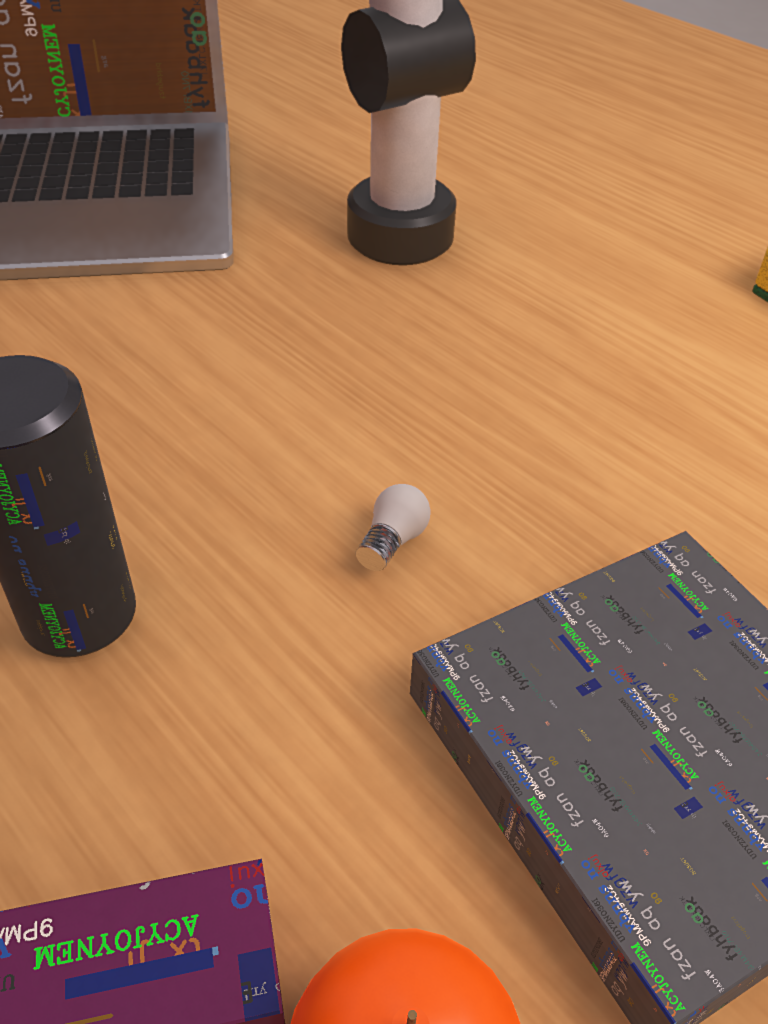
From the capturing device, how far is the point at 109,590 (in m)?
0.414

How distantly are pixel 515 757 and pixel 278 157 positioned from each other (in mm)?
579

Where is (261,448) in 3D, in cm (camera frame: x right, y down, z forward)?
(-6.8, -3.5, 53.3)

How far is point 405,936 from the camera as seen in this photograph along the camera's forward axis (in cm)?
29.4

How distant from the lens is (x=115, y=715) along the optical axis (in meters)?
0.411

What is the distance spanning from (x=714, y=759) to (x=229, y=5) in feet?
3.147

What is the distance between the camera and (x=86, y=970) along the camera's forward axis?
0.303m

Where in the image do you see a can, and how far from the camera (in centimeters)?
(57, 515), 36.8 centimeters

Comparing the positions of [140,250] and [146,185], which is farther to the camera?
[146,185]

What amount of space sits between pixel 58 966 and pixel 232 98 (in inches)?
29.79

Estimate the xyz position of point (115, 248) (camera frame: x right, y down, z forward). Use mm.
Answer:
(-184, -180, 653)

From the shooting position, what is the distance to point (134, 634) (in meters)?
0.442

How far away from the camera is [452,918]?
0.355 m

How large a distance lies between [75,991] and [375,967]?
0.097 meters

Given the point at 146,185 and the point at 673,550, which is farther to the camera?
the point at 146,185

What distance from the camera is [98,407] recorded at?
0.554 meters

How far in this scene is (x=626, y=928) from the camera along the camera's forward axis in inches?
12.68

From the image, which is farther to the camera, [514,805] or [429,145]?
[429,145]
